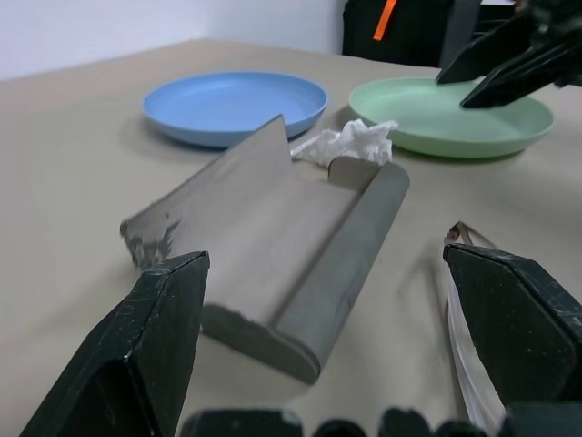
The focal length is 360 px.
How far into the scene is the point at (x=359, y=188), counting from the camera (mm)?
243 mm

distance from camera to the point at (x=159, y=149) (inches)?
11.7 in

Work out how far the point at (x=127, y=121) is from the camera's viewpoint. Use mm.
346 mm

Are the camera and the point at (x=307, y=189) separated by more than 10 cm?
yes

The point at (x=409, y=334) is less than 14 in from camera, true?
yes

